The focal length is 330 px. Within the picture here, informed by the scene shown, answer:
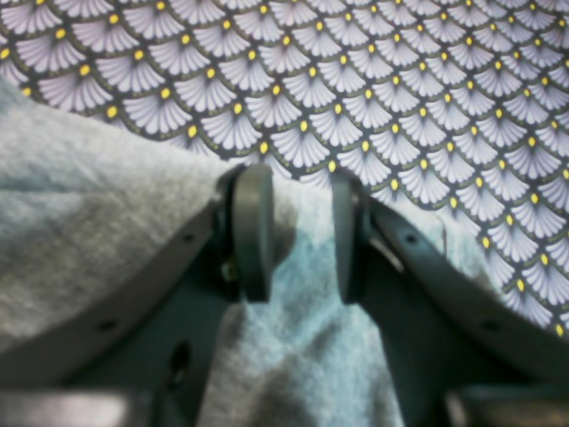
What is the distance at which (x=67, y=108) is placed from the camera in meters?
0.16

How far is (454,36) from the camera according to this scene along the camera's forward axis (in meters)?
0.23

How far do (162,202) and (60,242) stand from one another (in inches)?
1.52

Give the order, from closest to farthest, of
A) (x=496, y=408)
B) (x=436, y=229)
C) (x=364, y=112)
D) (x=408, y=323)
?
(x=496, y=408), (x=408, y=323), (x=436, y=229), (x=364, y=112)

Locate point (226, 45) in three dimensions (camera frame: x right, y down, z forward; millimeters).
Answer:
(-34, -98, 192)

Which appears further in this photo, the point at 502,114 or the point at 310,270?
the point at 502,114

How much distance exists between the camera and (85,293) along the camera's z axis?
12.5 centimetres

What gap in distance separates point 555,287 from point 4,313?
0.863 feet

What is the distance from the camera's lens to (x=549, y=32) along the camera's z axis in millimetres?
254

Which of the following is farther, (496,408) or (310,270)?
(310,270)

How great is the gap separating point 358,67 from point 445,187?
93 mm

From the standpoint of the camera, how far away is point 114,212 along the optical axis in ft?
0.42

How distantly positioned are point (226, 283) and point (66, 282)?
70 mm

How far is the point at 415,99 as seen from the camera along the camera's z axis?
20.8 cm

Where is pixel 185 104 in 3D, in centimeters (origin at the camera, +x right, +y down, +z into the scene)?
(-5.2, -5.8, 17.5)

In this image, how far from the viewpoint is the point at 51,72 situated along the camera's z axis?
168mm

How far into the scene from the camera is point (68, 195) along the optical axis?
0.13 metres
